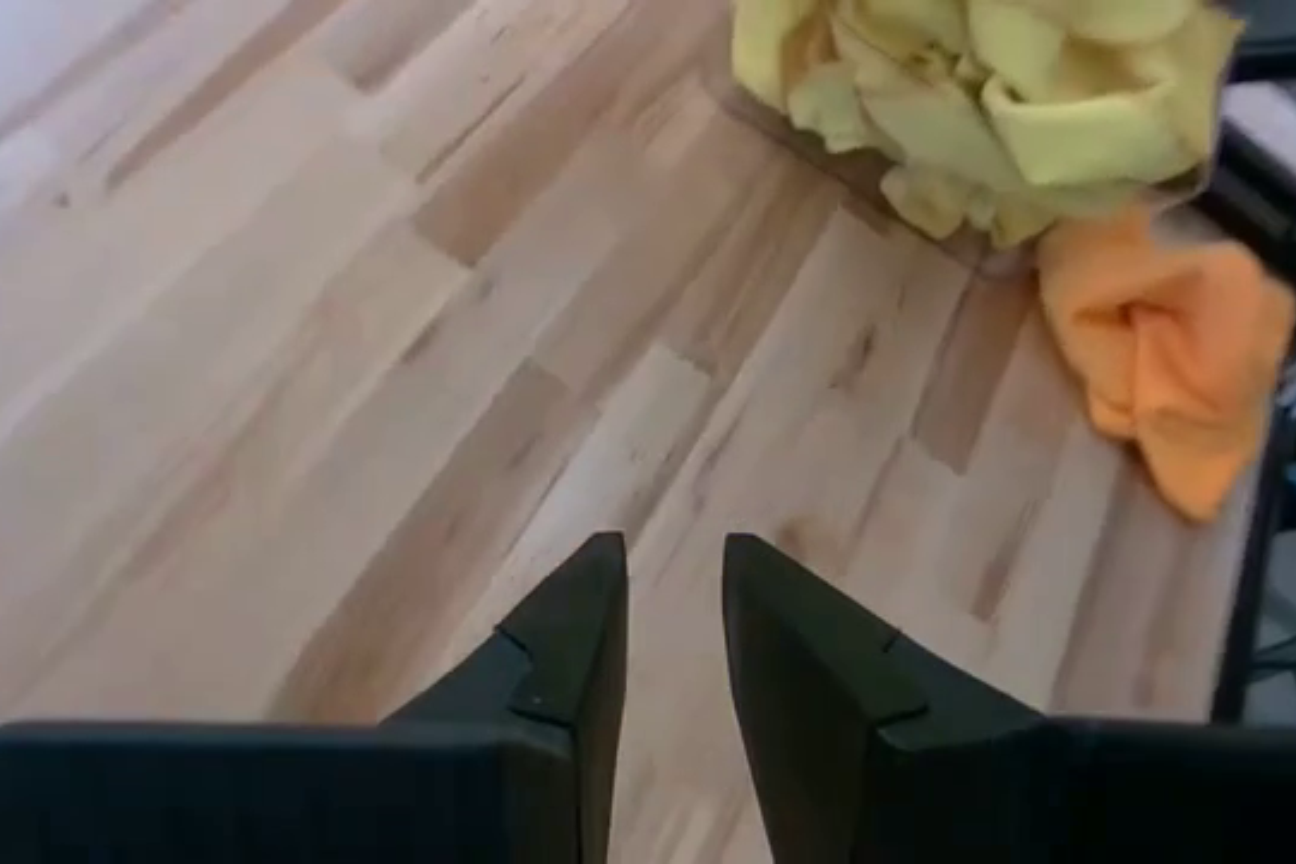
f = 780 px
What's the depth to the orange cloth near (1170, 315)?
42.9 cm
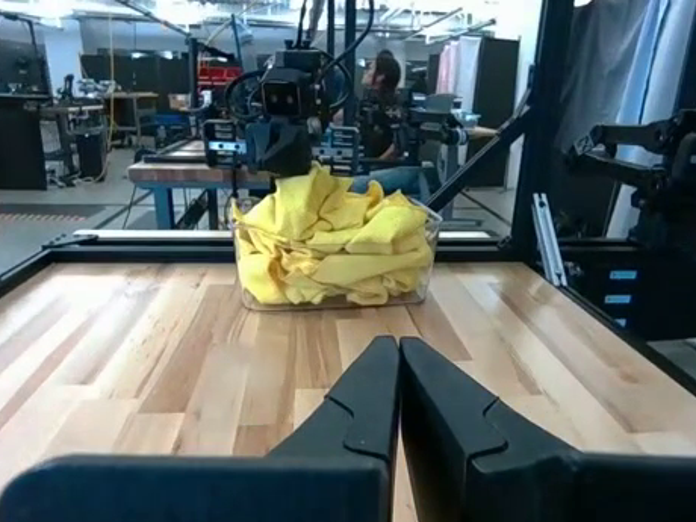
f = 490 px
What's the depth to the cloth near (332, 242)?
56.0 cm
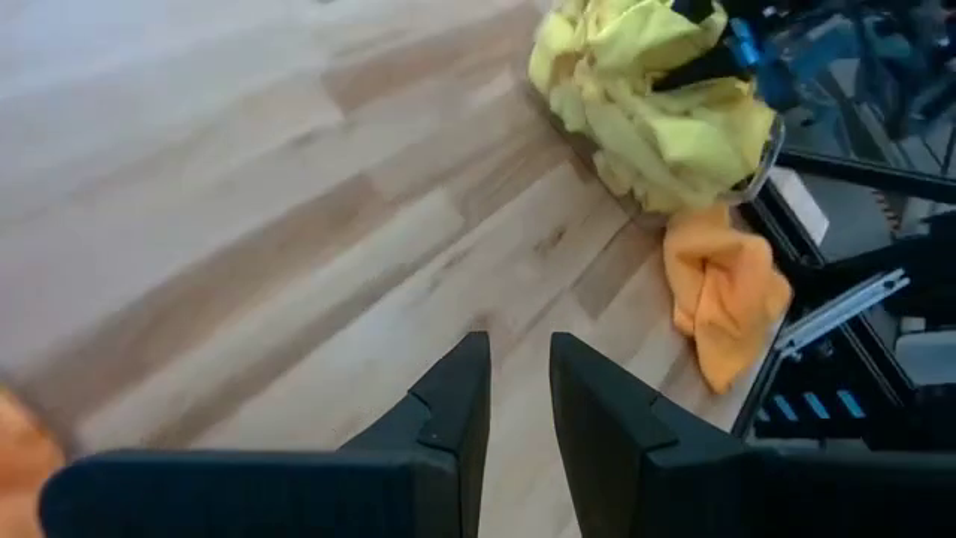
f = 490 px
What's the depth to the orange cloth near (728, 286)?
47.4 cm
